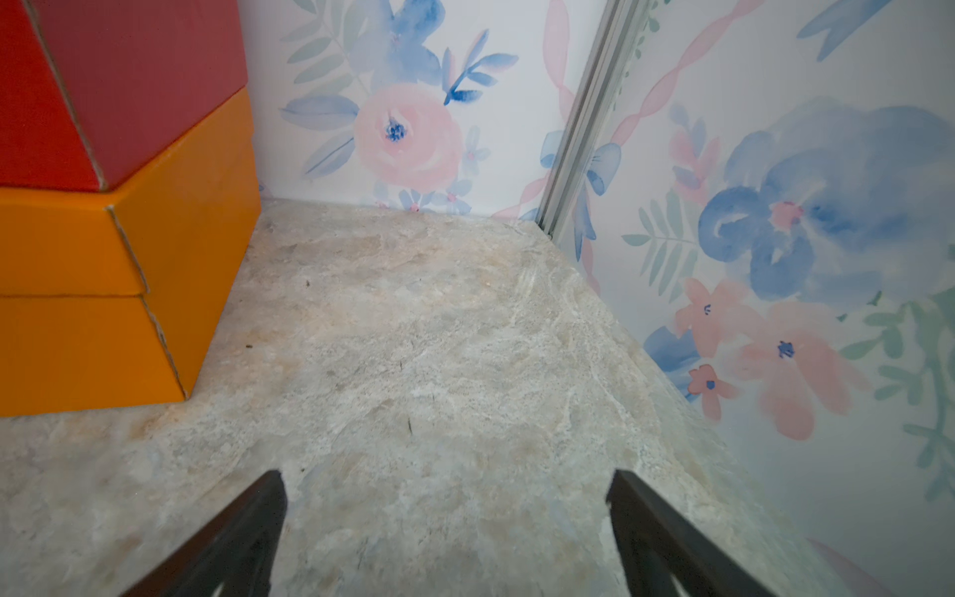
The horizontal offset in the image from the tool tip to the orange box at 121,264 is 14.3 cm to the left.
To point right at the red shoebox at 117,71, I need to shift 14.0 cm to the left and 10.5 cm up.
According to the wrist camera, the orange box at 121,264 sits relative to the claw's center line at 3.7 cm up.
